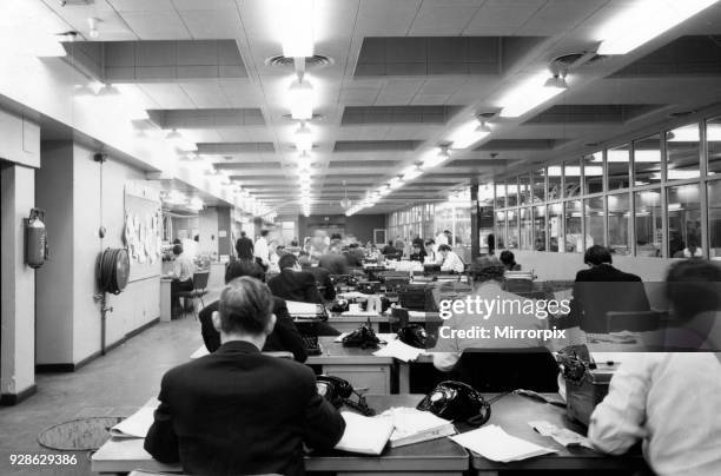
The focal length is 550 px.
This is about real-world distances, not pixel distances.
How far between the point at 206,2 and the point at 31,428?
3.44m

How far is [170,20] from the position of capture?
13.6 ft

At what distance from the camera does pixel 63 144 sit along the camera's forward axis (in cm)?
602

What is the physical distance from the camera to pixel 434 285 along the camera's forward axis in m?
6.33

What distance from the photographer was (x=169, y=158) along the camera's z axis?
942 cm

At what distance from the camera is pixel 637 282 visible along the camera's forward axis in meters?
5.13

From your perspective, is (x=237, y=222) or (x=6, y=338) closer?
(x=6, y=338)

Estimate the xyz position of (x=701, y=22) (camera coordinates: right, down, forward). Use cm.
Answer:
(264, -167, 426)

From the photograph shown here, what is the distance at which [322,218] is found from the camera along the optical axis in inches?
1323

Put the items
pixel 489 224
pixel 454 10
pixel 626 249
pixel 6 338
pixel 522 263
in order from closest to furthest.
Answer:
pixel 454 10, pixel 6 338, pixel 626 249, pixel 522 263, pixel 489 224

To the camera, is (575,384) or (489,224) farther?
(489,224)

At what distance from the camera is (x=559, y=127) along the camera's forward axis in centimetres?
820

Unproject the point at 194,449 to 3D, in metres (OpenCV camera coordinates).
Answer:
(-0.51, 0.65, 1.69)

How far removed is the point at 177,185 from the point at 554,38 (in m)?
8.38

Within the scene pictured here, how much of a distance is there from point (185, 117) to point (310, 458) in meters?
7.00

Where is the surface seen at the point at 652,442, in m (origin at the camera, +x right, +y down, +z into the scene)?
(0.91, 0.64, 1.71)

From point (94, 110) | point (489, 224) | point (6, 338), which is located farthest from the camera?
point (489, 224)

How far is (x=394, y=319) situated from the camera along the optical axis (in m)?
4.94

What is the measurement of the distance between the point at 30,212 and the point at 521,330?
14.9 ft

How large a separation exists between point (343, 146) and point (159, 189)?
11.0ft

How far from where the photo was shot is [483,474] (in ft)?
6.36

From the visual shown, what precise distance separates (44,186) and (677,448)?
6.31 m

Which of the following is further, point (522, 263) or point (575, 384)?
point (522, 263)
